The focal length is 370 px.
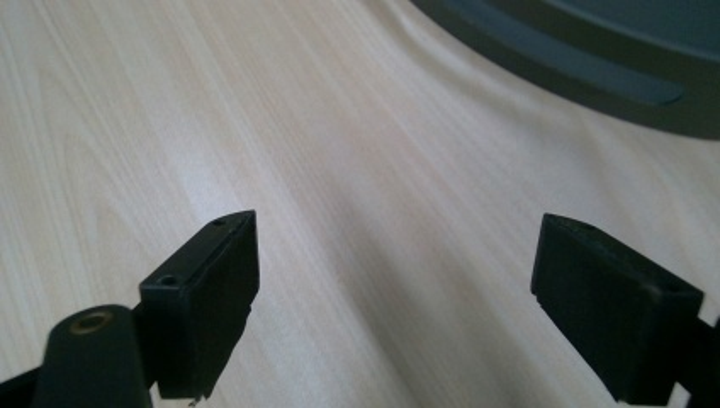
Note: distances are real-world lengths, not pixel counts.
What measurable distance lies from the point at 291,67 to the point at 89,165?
104 millimetres

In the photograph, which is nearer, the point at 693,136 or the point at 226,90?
the point at 693,136

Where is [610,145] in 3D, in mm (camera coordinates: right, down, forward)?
(95, -22, 139)

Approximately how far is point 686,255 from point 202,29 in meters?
0.22

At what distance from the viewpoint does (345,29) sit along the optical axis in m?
0.17

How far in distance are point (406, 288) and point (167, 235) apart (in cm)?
10.3

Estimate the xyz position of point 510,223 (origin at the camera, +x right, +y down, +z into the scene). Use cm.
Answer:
(5.7, 0.7, 13.9)

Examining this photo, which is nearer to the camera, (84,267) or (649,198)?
(649,198)

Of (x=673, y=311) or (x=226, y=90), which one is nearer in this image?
(x=673, y=311)

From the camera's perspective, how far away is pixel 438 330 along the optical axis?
135 mm

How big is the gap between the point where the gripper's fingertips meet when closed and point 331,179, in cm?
4.7

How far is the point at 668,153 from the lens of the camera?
0.444ft

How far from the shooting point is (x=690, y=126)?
0.13 m

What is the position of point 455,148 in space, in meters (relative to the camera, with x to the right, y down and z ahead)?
(0.038, -0.022, 0.147)

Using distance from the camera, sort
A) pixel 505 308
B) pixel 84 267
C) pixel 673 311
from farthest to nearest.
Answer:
pixel 84 267
pixel 505 308
pixel 673 311

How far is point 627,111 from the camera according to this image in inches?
5.35

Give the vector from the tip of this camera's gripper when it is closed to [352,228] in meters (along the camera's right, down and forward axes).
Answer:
(-0.012, 0.003, 0.034)

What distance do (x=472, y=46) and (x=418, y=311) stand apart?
110 millimetres

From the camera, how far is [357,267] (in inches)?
5.64

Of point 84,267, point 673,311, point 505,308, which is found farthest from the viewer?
point 84,267

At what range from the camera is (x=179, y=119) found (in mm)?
168

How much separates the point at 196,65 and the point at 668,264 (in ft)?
0.68

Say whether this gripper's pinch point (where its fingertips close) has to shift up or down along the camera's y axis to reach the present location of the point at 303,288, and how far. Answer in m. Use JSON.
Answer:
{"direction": "down", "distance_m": 0.026}

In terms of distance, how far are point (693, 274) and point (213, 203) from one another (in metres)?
0.18

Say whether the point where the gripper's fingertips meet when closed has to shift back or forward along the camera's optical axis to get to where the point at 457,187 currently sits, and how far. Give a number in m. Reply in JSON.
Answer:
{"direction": "forward", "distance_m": 0.032}

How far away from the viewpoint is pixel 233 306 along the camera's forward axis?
8.1 centimetres

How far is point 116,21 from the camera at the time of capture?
18.4cm
